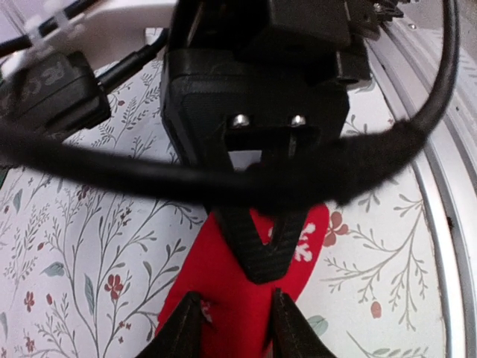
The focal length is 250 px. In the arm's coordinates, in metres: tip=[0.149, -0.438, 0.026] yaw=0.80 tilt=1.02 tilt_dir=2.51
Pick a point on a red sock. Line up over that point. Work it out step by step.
Red sock: at (235, 305)
Where the gripper would land: (236, 304)
Gap right in the picture ~ 0.002 m
Gap up in the picture ~ -0.001 m
Picture right, in the arm's axes = (cos(yaw), sin(yaw)) = (cos(0.80), sin(0.80)) = (0.697, 0.717)
Picture up, in the arm's axes = (-sin(yaw), cos(yaw)) = (-0.717, 0.697)
Move = gap right * picture right + gap up * picture up = 0.002 * (0.697, 0.717) + (-0.001) * (-0.717, 0.697) = (0.002, 0.001) m
Goal = tip + move = (0.149, -0.438) + (0.002, 0.001) = (0.151, -0.437) m
Length of the move = sqrt(0.002**2 + 0.001**2) = 0.002 m
Lined up before the move (within 0.02 m)? 0.002 < 0.02, so yes
